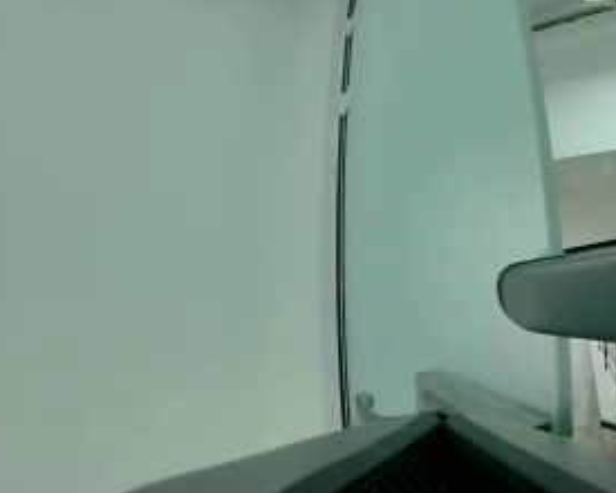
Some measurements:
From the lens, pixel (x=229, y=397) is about 34.1 inches away.
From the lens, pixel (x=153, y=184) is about 33.1 inches away.
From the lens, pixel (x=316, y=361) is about 37.2 inches away.
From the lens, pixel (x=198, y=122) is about 36.5 inches away.
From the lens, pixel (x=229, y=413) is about 33.7 inches away.
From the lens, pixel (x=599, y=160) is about 57.3 inches away.
